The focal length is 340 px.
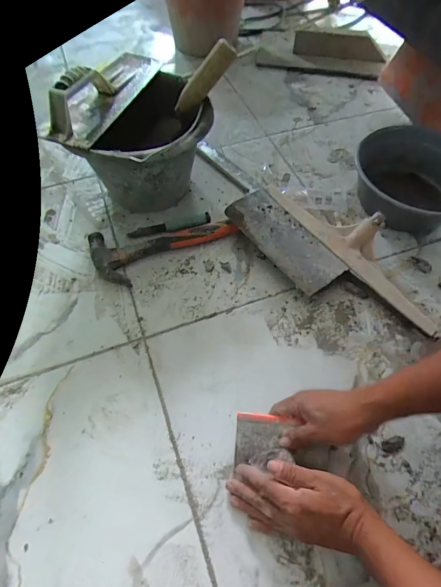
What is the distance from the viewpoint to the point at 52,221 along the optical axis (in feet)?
2.200

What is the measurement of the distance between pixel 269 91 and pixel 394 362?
2.716 feet

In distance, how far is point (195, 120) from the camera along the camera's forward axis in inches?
25.17

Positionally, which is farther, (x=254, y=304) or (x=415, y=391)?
(x=254, y=304)

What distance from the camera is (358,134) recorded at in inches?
33.43

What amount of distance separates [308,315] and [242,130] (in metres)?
0.529

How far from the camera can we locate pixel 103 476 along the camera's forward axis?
0.433 m

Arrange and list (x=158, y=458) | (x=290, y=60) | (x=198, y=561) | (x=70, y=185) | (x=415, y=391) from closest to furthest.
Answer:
(x=415, y=391) → (x=198, y=561) → (x=158, y=458) → (x=70, y=185) → (x=290, y=60)

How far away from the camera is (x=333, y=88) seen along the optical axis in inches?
38.80

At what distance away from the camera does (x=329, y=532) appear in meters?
0.357

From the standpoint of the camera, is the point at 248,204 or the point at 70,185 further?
the point at 70,185

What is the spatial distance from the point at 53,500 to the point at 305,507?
30.8 cm

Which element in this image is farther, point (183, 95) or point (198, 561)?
point (183, 95)

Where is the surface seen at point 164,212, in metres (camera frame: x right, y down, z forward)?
(-0.113, -0.161, 0.672)

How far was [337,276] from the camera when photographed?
0.557 metres

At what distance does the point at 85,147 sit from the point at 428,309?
61.2 centimetres

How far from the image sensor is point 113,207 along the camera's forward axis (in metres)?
0.692

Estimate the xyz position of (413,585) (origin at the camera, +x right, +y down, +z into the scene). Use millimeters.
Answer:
(153, 232, 267)

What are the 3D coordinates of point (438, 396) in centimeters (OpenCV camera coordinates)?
(22.6, 10.7, 34.9)

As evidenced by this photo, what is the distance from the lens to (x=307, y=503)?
355 mm

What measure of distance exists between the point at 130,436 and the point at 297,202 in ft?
1.654

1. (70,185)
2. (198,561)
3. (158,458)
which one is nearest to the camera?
(198,561)

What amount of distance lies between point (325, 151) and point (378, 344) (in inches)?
19.75
